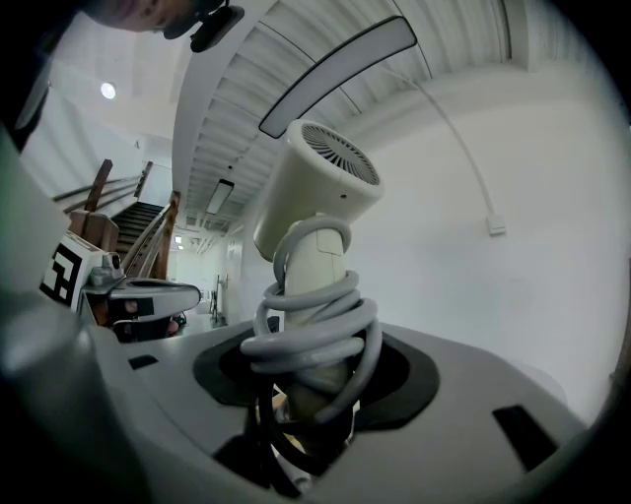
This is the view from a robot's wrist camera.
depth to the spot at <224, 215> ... 2692 millimeters
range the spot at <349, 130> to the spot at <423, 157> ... 759 millimeters
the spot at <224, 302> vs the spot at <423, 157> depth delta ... 2357 millimeters
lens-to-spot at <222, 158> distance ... 1544 millimeters
